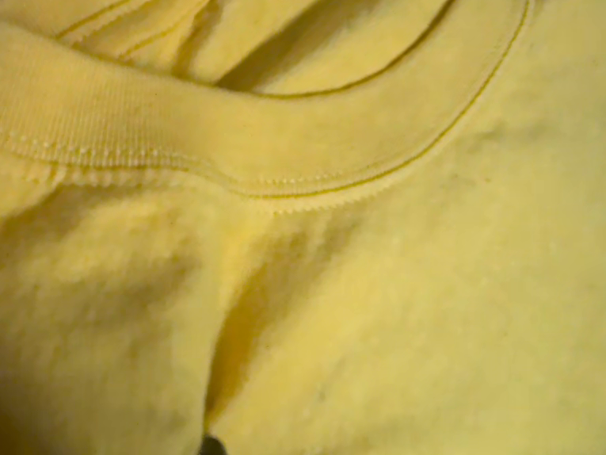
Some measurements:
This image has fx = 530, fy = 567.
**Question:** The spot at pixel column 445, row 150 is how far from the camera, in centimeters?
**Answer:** The spot at pixel column 445, row 150 sits 14.6 cm from the camera.

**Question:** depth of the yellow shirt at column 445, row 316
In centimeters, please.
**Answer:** The z-distance from the camera to the yellow shirt at column 445, row 316 is 13.9 cm.

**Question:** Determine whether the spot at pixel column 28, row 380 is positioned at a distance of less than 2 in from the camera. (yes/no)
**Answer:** No.

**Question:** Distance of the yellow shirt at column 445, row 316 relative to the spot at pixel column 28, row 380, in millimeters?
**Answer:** In the real scene, the spot at pixel column 28, row 380 and the yellow shirt at column 445, row 316 are separated by 95 mm, point to point.

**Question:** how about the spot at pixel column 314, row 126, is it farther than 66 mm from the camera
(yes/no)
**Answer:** Yes.

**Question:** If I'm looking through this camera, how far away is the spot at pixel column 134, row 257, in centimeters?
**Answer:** The distance from the camera to the spot at pixel column 134, row 257 is 9.2 cm.

